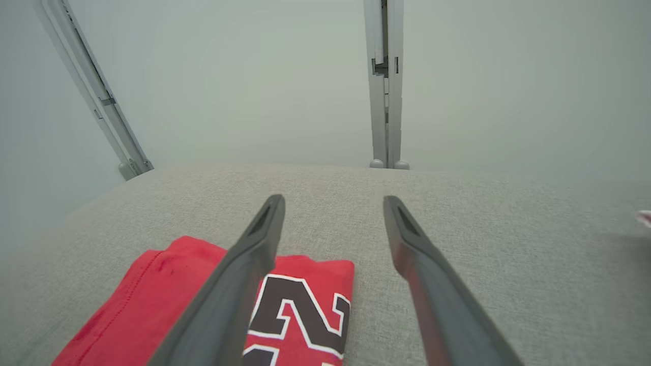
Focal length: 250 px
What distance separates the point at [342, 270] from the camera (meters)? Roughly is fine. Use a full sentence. The distance between the lens and the point at [342, 270] is 0.21 m.
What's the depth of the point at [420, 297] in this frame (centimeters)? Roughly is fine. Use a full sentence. From where the picture was taken, the point at [420, 297] is about 7 cm away.
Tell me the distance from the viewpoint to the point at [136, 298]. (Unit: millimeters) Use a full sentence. The distance between the lens and the point at [136, 298] is 209 mm.
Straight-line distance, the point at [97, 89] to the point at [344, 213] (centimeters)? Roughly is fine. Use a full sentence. The distance of the point at [97, 89] from the point at [344, 213] is about 107 cm.
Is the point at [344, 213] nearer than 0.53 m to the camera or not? Yes.
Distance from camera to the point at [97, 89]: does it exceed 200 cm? No.
